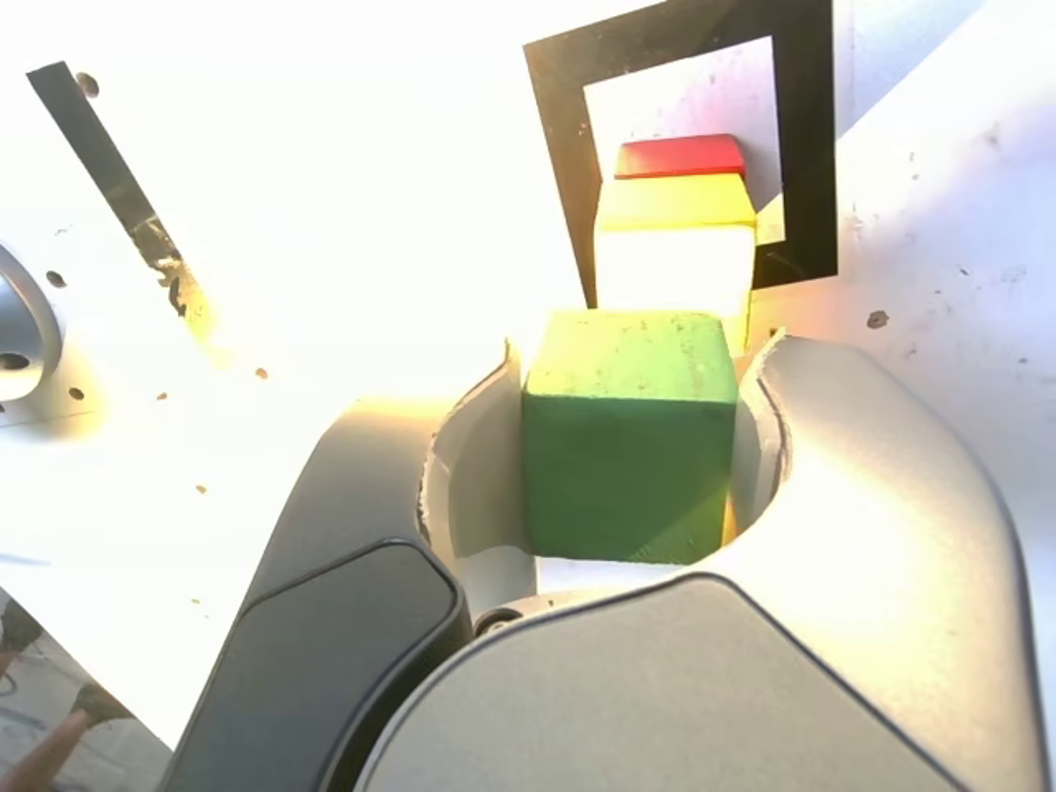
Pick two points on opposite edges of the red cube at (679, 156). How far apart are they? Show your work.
True size ≈ 3.9 cm
Opposite edges: (619, 156), (741, 156)
Size in pixels = 741 − 619 = 122 px
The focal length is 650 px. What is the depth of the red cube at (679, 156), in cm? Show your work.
Depth = focal length × true size / size in pixels = 650 × 3.9 / 122 = 20.8 cm
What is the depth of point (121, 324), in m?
0.31
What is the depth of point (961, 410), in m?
0.27
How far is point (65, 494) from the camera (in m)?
0.39
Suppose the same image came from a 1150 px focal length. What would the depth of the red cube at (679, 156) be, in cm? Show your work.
Depth = focal length × true size / size in pixels = 1150 × 3.9 / 122 = 36.8 cm
